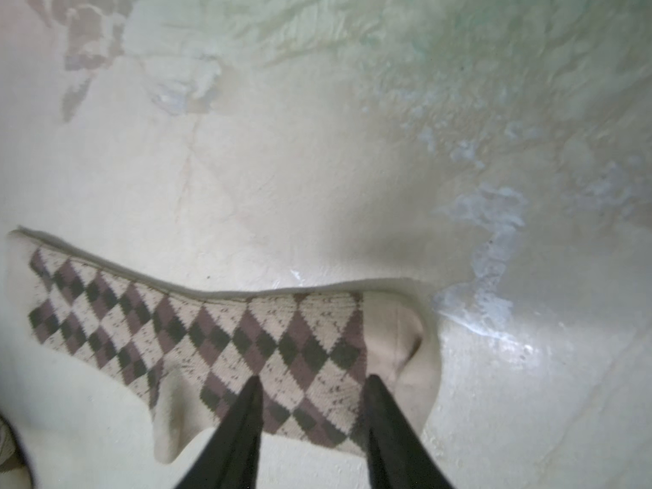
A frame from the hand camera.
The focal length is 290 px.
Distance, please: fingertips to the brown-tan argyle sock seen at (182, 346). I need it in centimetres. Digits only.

11.7

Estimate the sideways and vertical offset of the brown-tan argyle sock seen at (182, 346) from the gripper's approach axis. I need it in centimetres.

8.2 to the left, 5.0 down

